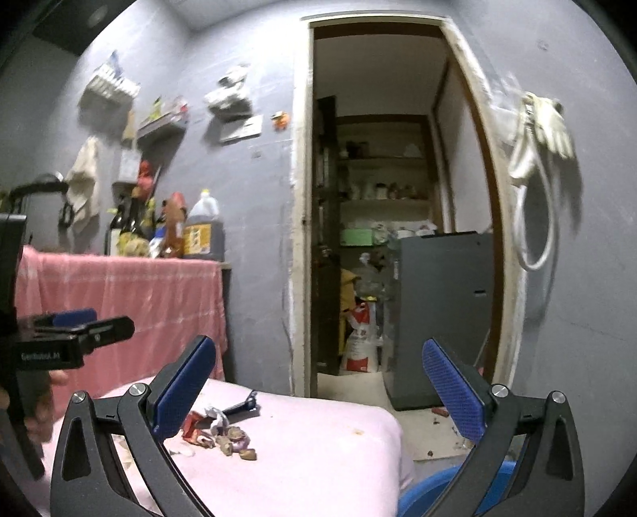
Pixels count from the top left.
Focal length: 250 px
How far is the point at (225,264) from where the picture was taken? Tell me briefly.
The point at (225,264) has a depth from the camera of 75.8 cm.

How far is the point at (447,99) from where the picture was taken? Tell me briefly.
The point at (447,99) has a depth from the camera of 133.3 cm.

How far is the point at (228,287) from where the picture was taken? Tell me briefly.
The point at (228,287) has a depth from the camera of 78.8 cm.

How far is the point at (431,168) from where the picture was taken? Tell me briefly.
The point at (431,168) has a depth from the camera of 180.3 cm.

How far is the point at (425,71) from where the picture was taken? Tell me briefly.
The point at (425,71) has a depth from the camera of 126.4 cm.

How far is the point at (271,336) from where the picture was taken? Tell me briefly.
The point at (271,336) has a depth from the camera of 75.8 cm.

